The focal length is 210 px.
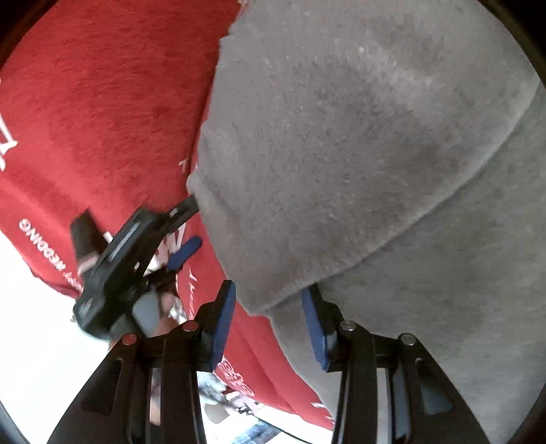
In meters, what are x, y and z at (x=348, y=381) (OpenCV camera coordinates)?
(0.024, 0.047, 0.051)

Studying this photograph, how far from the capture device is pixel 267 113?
12.7cm

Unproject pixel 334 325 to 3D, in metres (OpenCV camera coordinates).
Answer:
(0.028, 0.040, 0.081)

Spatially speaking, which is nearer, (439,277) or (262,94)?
(439,277)

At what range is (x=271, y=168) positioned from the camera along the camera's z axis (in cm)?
13.4

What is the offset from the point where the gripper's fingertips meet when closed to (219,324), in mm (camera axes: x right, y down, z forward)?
(-24, 4, -43)

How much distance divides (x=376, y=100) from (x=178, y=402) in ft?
0.453

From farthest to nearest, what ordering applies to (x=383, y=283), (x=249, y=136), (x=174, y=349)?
1. (x=249, y=136)
2. (x=383, y=283)
3. (x=174, y=349)

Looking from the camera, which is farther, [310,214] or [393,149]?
[310,214]

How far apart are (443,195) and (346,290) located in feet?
0.240

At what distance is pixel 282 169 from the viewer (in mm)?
129

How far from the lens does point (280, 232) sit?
0.139 meters

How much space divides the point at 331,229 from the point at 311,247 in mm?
18

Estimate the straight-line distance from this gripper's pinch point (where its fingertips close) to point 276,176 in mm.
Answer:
73

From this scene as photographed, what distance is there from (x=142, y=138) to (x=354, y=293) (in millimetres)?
335

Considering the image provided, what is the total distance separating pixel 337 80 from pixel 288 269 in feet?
0.390

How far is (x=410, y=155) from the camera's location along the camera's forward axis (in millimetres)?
74

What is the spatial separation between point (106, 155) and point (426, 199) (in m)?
0.384

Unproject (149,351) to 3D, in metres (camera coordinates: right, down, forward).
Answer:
(-0.050, 0.049, 0.066)

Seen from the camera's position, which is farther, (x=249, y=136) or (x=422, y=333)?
(x=249, y=136)

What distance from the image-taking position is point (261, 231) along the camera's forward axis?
0.152 meters

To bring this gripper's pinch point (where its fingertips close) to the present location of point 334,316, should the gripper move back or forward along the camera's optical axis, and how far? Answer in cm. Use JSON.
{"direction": "back", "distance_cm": 4.0}

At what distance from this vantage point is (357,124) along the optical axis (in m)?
0.088

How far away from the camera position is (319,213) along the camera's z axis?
11.7 cm

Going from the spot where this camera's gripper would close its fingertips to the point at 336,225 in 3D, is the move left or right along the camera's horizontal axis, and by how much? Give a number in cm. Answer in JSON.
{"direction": "right", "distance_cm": 3.5}

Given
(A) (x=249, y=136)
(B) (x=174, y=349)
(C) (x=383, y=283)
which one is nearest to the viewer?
(B) (x=174, y=349)

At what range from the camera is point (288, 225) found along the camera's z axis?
134mm
